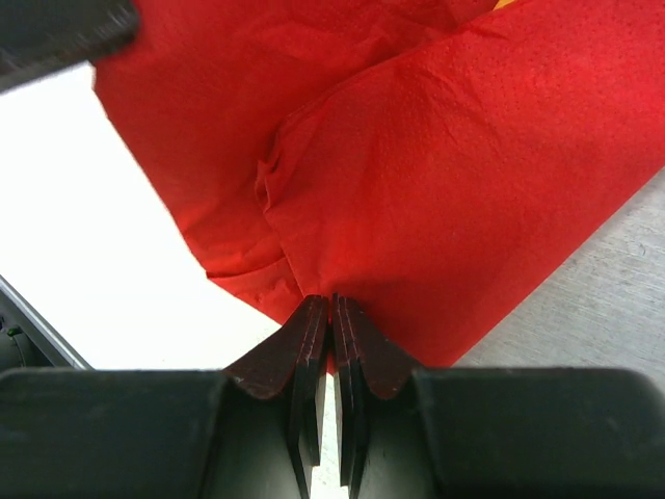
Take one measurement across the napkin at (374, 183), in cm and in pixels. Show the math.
Actual size ≈ 12.8 cm
Edge pixels: (152, 183), (645, 183)
Size in pixels = 645 − 152 = 493 px
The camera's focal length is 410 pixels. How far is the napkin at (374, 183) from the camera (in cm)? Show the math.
Depth = focal length × actual size ÷ size in pixels = 410 × 12.8 ÷ 493 = 10.6 cm
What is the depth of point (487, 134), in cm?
10.6
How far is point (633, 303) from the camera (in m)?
0.104
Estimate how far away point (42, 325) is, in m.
0.356
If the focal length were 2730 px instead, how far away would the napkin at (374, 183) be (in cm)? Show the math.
Depth = focal length × actual size ÷ size in pixels = 2730 × 12.8 ÷ 493 = 70.9 cm
